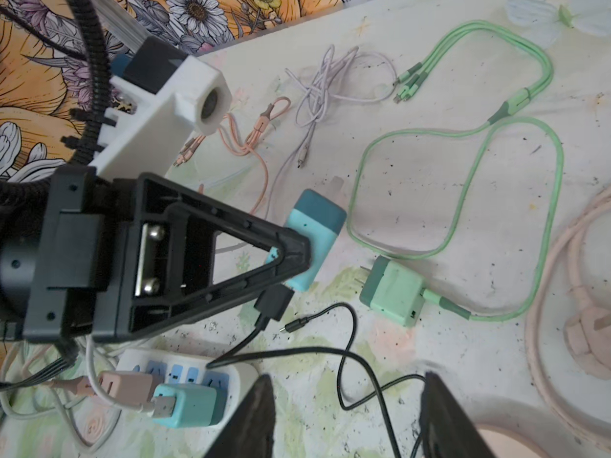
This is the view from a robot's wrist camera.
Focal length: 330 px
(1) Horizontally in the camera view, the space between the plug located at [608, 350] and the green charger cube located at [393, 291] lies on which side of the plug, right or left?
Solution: left
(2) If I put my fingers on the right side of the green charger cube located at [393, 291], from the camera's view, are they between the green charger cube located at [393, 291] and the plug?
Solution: yes
